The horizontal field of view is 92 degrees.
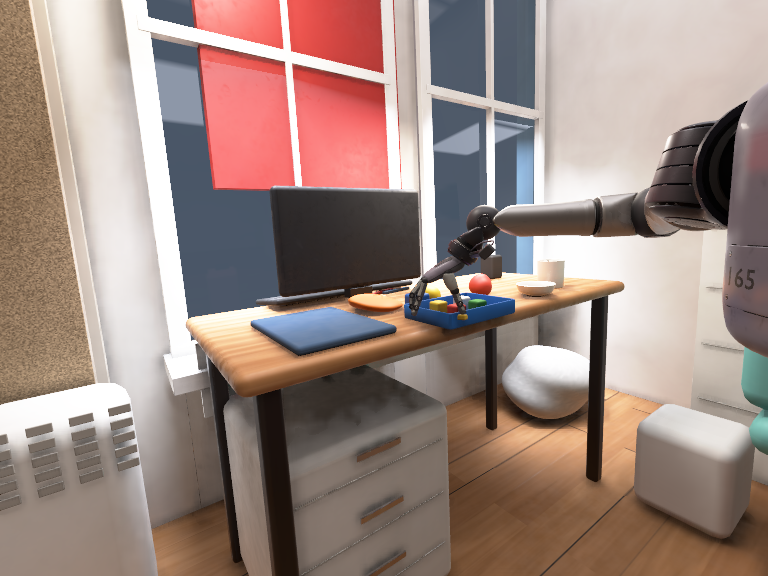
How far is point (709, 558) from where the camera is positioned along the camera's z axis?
1.06m

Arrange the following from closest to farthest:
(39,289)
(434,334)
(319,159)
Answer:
(434,334) < (39,289) < (319,159)

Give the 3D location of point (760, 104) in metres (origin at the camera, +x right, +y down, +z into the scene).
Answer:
(0.281, -0.137, 0.278)

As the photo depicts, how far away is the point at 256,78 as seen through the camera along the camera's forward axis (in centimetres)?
127.3

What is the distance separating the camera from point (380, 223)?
3.825 feet

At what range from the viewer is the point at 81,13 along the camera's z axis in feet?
3.46

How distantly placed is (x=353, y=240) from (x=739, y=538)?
57.95 inches

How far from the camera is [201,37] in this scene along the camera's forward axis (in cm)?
116.2

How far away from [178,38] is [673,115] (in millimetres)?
2094

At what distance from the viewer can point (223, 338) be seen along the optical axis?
0.80 metres

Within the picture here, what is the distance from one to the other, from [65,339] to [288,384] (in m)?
0.73

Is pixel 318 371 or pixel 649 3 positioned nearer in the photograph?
pixel 318 371

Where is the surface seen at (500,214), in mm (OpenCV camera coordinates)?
(223, -140, 712)

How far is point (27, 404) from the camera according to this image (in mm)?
855

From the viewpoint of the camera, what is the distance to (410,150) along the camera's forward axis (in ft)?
5.77

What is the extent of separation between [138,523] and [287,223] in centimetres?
79.7

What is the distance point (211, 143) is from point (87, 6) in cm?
46.2

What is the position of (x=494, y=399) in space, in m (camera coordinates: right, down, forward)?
(0.523, 0.528, 1.764)

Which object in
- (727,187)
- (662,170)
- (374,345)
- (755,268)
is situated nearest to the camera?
(755,268)

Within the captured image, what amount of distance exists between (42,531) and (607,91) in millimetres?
2721

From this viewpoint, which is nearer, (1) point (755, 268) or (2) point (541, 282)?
(1) point (755, 268)

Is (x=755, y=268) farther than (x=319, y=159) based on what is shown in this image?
No

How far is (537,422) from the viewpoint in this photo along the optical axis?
1.84m
